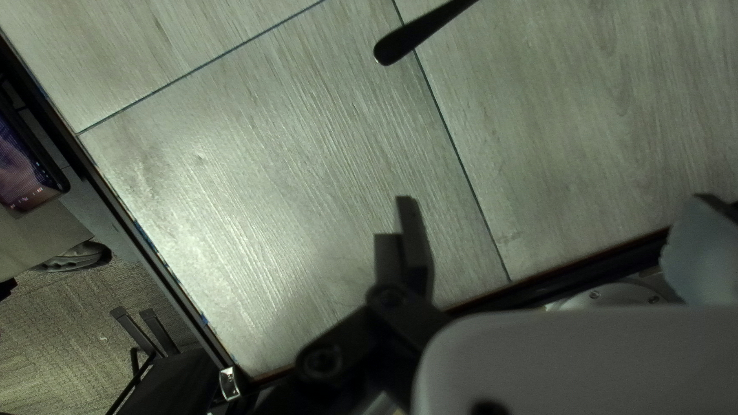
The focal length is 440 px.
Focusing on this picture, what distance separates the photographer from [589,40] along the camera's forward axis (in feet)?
1.147

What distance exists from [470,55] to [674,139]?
0.190 metres

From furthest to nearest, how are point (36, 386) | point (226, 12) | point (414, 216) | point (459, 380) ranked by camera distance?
point (36, 386)
point (226, 12)
point (414, 216)
point (459, 380)

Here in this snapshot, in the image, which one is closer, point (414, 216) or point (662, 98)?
point (414, 216)

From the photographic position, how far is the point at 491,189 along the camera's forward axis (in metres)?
0.399

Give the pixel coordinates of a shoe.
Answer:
[76,257]

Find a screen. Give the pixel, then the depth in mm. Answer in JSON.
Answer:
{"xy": [11, 155], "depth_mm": 414}

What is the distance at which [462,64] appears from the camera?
14.19 inches

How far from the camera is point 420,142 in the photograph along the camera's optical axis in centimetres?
38.6

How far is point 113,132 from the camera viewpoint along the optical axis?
397 millimetres

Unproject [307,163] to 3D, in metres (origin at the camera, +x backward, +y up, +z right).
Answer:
(-0.399, 0.040, -0.056)

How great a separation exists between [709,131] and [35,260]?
96.1 centimetres

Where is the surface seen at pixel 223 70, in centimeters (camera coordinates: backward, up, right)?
(-37.2, 11.6, -12.3)

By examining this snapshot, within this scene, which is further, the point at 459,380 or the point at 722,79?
the point at 722,79

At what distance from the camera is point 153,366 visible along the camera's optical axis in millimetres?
1554

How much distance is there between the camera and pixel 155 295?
1526 mm

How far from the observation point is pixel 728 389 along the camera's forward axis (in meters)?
0.069

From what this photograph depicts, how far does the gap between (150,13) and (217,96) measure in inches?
3.21

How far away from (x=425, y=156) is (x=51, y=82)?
33.4cm
